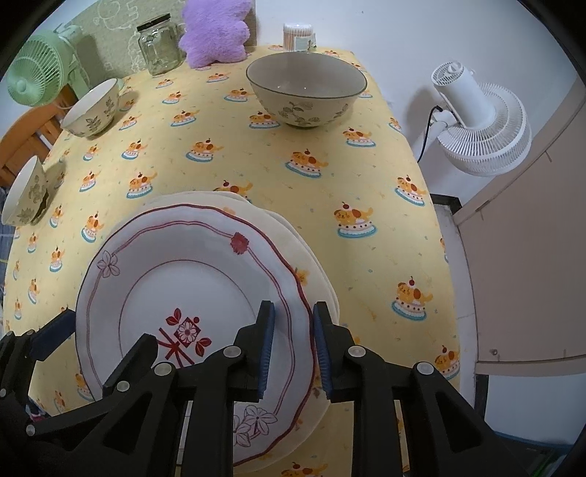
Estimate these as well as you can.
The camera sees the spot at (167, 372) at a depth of 6 centimeters.
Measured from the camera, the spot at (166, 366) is 6 centimeters away.
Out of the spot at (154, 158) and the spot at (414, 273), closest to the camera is the spot at (414, 273).
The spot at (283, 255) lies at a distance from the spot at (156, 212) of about 9 centimeters.
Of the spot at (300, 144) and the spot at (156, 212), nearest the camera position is the spot at (156, 212).
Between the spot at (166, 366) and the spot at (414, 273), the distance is 20 centimeters.
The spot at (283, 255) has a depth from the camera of 13 centimeters.
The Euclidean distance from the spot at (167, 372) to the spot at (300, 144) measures 24 centimeters.
